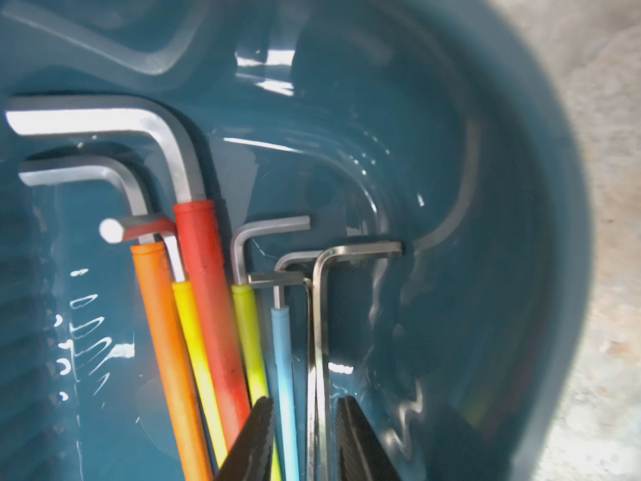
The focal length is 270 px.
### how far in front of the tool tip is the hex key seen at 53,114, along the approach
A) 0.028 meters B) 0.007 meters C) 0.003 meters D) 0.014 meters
A

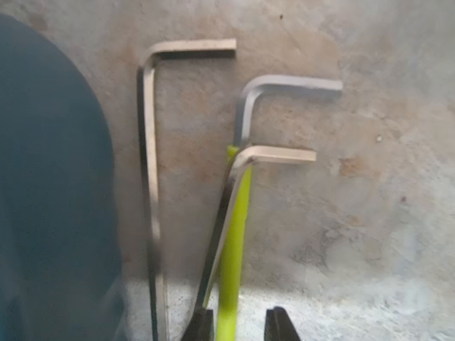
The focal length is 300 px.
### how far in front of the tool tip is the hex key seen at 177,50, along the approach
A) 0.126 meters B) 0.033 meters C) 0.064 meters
B

